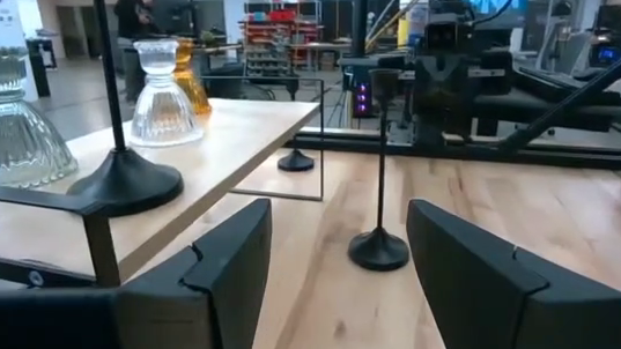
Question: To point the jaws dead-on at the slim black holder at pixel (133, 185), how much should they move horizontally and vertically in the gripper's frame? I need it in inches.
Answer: It's 4.8 in left and 1.9 in down in the gripper's frame.

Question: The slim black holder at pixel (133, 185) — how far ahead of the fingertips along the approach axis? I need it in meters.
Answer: Looks like 0.120 m.

